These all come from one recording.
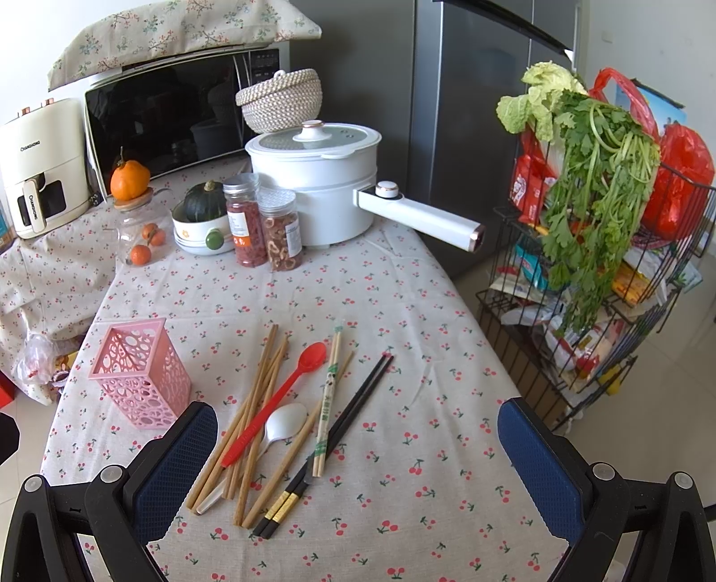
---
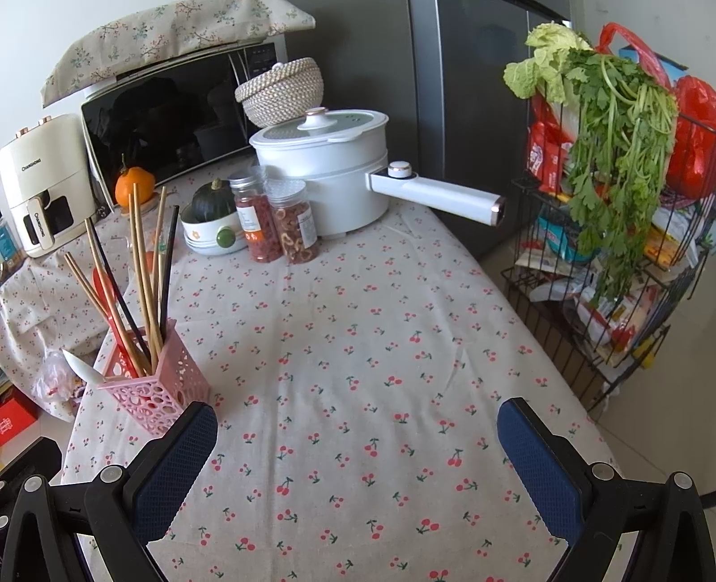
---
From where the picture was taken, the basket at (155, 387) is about 9.9 inches away.
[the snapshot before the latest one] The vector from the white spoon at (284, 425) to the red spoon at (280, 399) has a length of 1.3 inches.
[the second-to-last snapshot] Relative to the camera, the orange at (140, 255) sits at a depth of 21.1 inches.
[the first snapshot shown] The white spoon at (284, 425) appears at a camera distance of 12.5 inches.
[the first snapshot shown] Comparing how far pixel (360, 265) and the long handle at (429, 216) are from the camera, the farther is pixel (360, 265).
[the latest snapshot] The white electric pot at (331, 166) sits 18.4 inches from the camera.
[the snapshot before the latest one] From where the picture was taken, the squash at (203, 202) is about 21.0 inches away.
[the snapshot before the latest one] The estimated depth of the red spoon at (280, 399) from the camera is 13.5 inches.
